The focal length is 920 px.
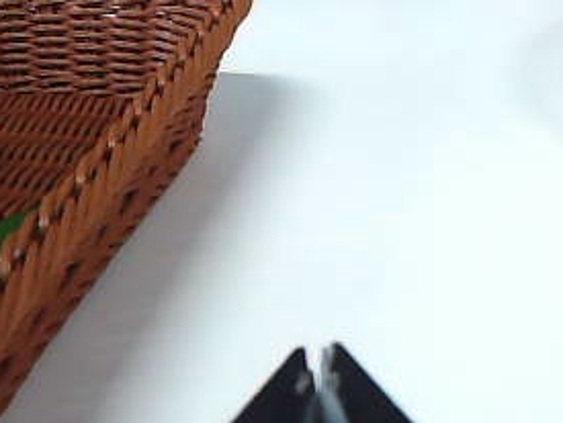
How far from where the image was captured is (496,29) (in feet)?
1.56

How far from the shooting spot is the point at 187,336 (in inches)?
11.76

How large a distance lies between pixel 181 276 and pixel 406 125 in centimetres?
13.2

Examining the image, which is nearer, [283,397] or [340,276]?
[283,397]

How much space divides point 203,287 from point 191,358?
35 mm

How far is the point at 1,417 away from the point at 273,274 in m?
0.10

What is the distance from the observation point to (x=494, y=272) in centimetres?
31.1

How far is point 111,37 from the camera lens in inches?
16.05

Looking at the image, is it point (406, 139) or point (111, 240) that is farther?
point (406, 139)

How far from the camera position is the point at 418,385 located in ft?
0.89

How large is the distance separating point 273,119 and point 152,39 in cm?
6.4

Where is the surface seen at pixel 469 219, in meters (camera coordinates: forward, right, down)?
(0.337, 0.069, 0.003)

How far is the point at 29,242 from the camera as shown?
248 mm

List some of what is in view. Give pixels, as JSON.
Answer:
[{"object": "basket", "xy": [89, 125]}]

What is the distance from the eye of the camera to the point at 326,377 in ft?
0.39

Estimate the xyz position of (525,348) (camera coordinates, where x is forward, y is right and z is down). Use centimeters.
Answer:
(27.9, 7.4, 4.2)

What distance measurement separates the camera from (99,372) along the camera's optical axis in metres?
0.29

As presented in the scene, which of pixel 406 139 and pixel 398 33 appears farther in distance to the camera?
pixel 398 33
